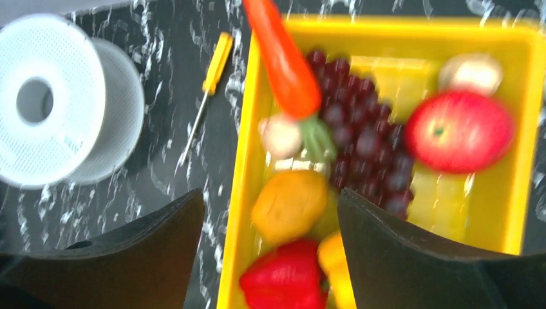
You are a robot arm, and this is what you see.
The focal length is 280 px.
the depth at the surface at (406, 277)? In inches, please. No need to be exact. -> 3 in.
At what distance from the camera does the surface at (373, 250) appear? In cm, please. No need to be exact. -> 10 cm.
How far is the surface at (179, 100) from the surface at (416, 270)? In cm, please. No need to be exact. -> 34 cm.
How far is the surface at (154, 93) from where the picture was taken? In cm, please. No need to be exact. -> 36 cm.
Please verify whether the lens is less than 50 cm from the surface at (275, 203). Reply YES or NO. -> YES.
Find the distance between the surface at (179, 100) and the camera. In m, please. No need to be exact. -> 0.35 m.
